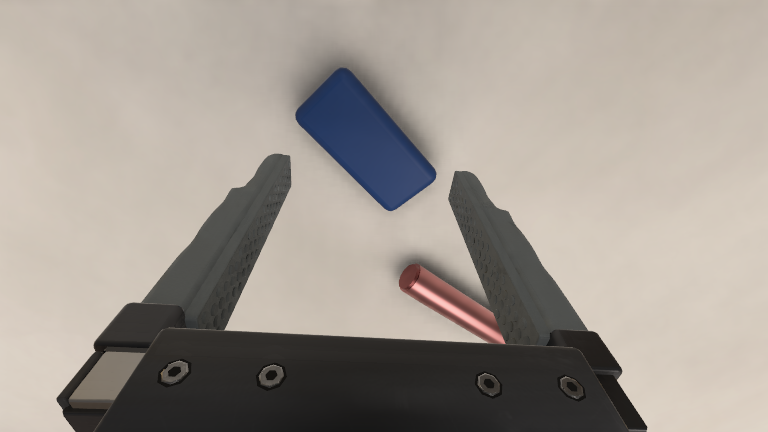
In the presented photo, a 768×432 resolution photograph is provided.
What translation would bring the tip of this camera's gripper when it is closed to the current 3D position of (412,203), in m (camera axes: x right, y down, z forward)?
(0.027, 0.010, 0.078)

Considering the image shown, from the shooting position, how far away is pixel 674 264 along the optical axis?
0.284 meters

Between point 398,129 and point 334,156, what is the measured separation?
0.042 metres

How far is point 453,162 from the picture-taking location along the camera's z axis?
229 mm

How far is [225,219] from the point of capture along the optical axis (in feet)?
0.350

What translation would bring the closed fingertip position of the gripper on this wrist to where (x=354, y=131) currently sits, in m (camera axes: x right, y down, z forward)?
(-0.012, -0.030, 0.026)

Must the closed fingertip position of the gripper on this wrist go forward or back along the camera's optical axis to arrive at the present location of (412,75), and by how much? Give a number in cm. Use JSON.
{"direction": "forward", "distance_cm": 3.1}

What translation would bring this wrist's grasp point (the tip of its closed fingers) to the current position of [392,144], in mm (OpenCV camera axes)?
(11, -24, 30)

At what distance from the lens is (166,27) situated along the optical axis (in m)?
0.182

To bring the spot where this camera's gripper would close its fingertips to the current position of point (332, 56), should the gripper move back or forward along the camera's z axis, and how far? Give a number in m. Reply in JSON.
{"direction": "forward", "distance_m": 0.025}

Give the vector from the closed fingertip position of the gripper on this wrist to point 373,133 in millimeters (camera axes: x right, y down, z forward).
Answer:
(0, -29, 27)

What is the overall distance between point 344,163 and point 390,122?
3.8 centimetres

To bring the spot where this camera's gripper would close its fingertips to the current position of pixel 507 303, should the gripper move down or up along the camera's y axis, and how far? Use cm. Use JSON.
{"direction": "down", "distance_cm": 4.6}

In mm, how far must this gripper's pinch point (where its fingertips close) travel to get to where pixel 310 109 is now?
59

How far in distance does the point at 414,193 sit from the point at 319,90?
0.279 ft

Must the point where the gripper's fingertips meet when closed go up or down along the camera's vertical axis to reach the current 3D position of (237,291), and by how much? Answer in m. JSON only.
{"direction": "down", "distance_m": 0.042}

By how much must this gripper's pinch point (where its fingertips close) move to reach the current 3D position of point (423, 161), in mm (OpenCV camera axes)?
(30, -15, 38)

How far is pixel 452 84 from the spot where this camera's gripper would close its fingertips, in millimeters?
85

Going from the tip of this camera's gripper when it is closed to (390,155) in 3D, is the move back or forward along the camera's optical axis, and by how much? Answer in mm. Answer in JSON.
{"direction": "forward", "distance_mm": 34}

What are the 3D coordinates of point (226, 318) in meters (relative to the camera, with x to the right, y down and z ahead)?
(-0.044, 0.029, 0.093)
